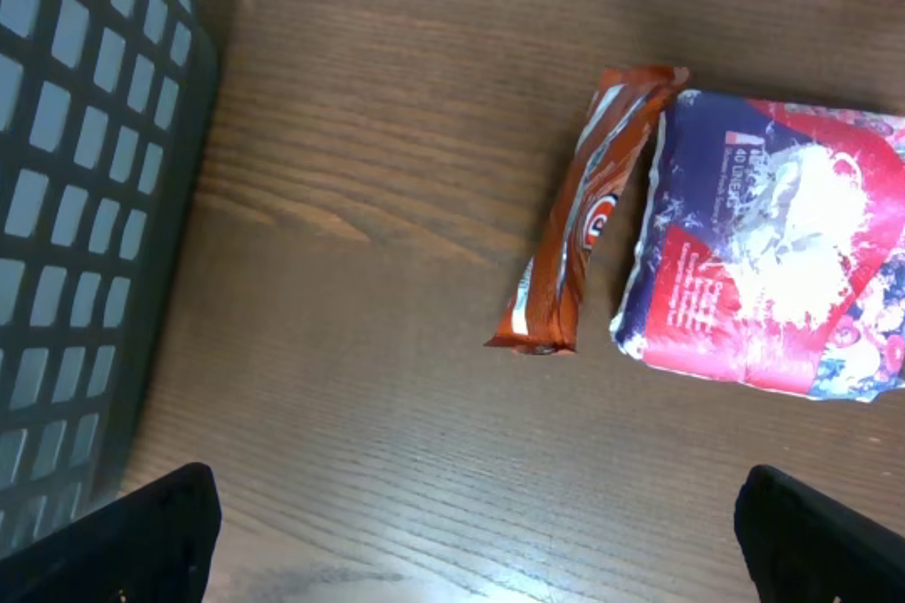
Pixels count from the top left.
the orange-brown bar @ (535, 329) lateral offset from jaws = 1.2 in to the right
the red-blue-white foil pack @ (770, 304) left/right from fingers = 5.2 in to the right
the orange-brown bar depth value = 10.6 in
the red-blue-white foil pack approach depth from the jaw tips = 5.7 in
